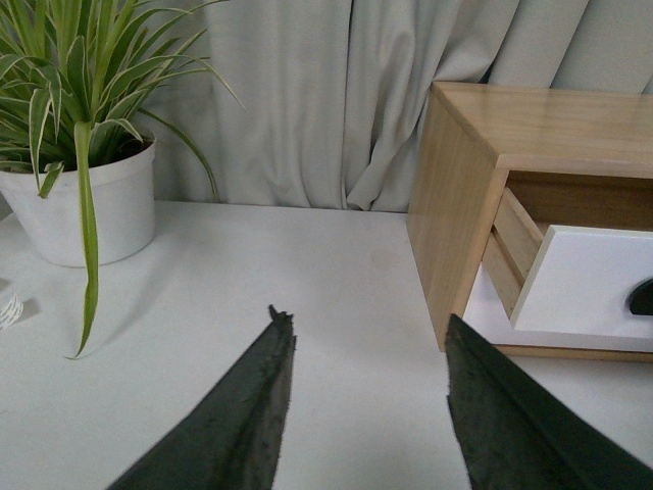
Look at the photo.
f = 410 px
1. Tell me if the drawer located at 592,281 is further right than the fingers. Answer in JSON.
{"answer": true}
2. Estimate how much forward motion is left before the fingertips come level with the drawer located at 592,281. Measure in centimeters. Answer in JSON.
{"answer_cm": 12.4}
